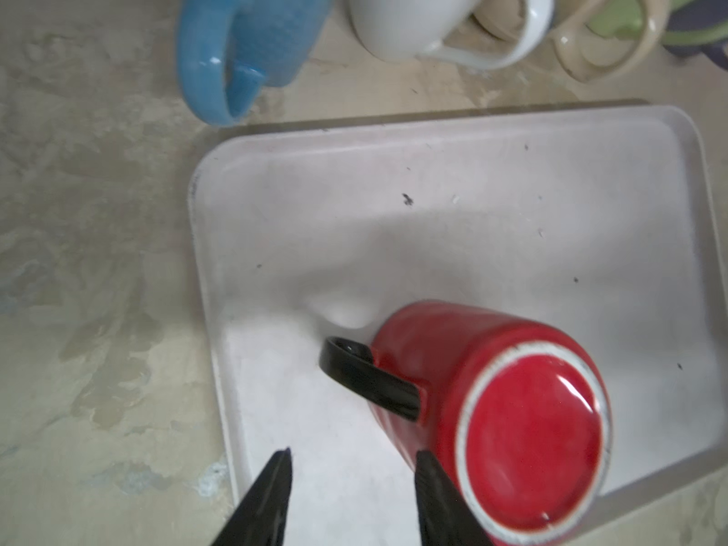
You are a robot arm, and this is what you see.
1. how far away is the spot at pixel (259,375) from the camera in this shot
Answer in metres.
0.170
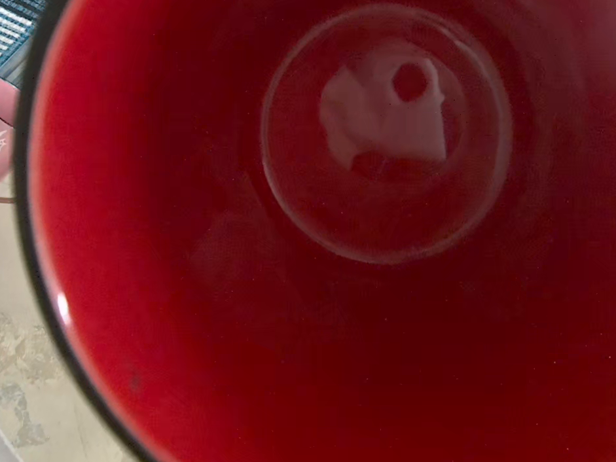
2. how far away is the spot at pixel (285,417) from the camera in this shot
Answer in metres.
0.080
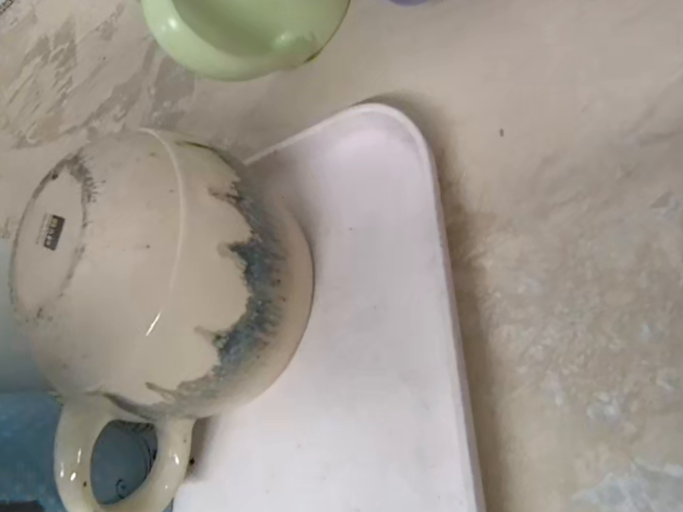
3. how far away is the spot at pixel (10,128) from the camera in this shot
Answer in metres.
0.496
